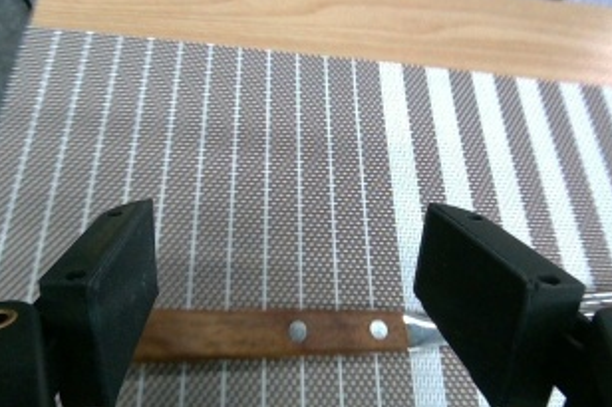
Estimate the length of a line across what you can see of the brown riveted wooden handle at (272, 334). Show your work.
Physical span ≈ 1.4 cm
Edges: (272, 310), (272, 358)
Span in the image = 358 - 310 = 48 px
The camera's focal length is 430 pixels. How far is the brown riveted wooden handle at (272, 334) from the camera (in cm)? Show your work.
Depth = focal length · physical span / span in the image = 430 · 1.4 / 48 = 12.5 cm
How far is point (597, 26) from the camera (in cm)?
22.6
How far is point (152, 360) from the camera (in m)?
0.129
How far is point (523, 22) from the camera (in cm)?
22.0
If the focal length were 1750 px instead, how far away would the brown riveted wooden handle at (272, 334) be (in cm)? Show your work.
Depth = focal length · physical span / span in the image = 1750 · 1.4 / 48 = 51.0 cm
